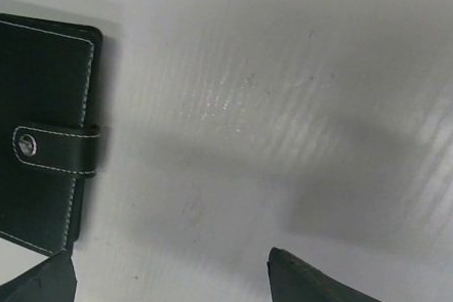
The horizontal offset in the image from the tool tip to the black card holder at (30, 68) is 0.06 metres to the left.
